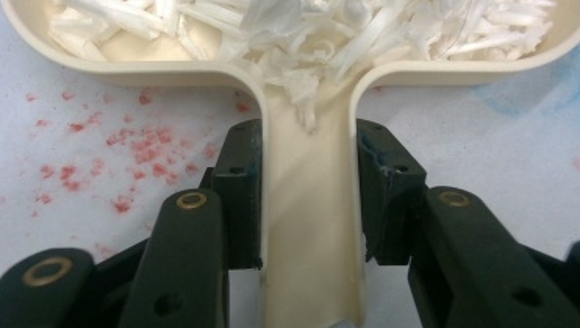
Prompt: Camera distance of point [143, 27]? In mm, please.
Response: 101 mm

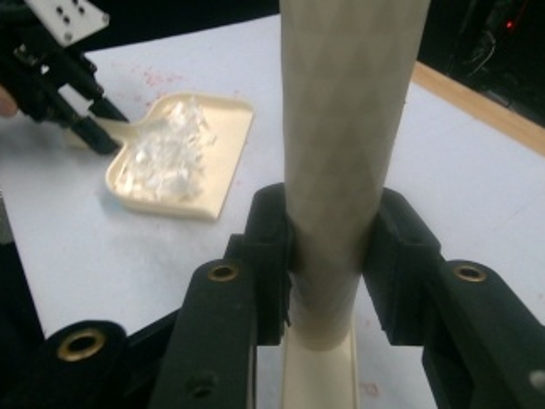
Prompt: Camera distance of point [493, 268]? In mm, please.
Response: 295 mm

